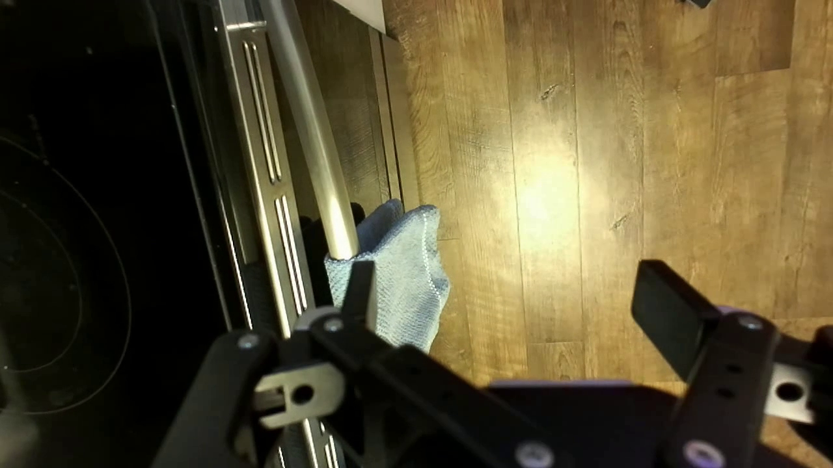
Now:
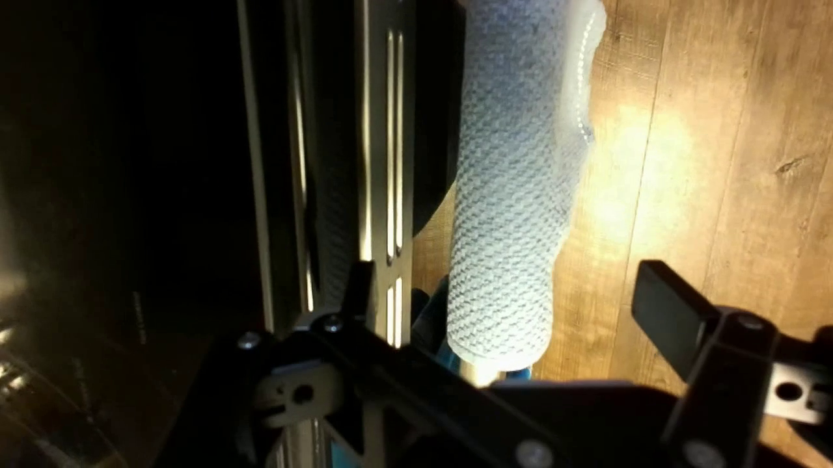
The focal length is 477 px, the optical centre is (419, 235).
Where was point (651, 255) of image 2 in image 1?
[540, 302]
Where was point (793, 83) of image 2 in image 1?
[607, 165]
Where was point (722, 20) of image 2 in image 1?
[549, 127]
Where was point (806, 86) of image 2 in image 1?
[616, 166]
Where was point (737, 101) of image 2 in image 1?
[573, 182]
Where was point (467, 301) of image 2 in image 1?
hidden
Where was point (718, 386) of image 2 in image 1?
on the gripper
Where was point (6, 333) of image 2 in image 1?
out of view
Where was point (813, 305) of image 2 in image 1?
hidden
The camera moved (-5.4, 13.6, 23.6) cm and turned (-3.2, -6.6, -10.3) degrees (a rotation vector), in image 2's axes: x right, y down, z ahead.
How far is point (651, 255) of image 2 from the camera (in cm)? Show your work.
In image 1: (540, 302)
Lens distortion: small
Without the rotation = (540, 302) rotated by (3.2, 6.6, 10.3) degrees = (587, 303)
Parallax in x = 587 - 651 = -64 px
Pixels from centre = 587 - 419 = 168 px
Depth = (focal length * move right - pixels from centre * move ahead) / parallax = (477 * (-5.4) - 168 * 23.6) / (-64) = (-2575.8 - 3964.8) / (-64) = -6540.6 / (-64) = 102.2 cm
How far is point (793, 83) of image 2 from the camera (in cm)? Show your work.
In image 1: (607, 165)
Lens distortion: small
Without the rotation = (607, 165) rotated by (3.2, 6.6, 10.3) degrees = (688, 175)
Parallax in x = 688 - 793 = -105 px
Pixels from centre = 688 - 419 = 269 px
Depth = (focal length * move right - pixels from centre * move ahead) / parallax = (477 * (-5.4) - 269 * 23.6) / (-105) = (-2575.8 - 6348.4) / (-105) = -8924.2 / (-105) = 85.0 cm
